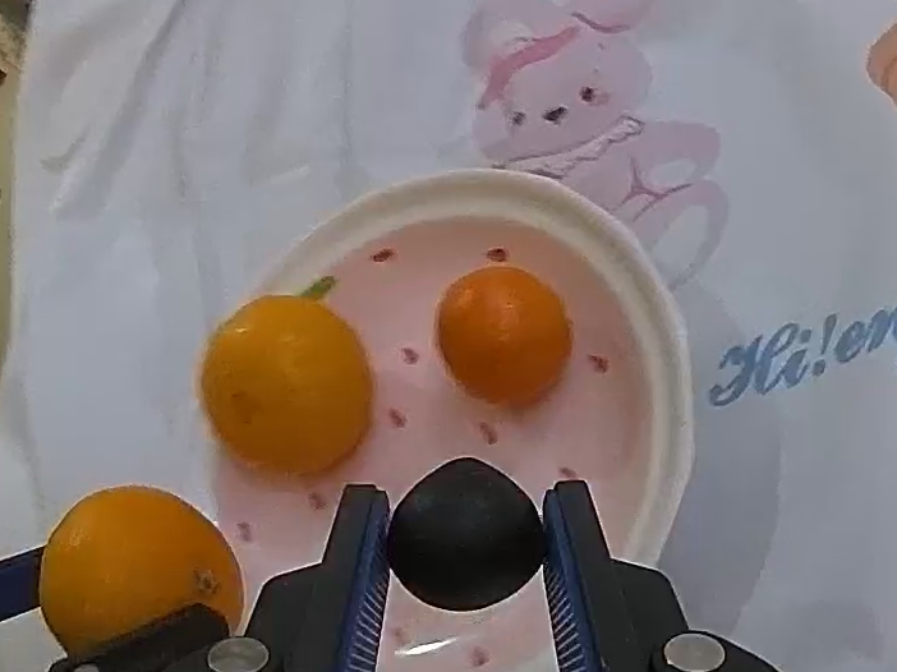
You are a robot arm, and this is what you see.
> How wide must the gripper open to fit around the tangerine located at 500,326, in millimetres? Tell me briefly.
Best guess: 44 mm.
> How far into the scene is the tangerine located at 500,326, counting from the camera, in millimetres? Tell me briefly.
It's 235 mm away.
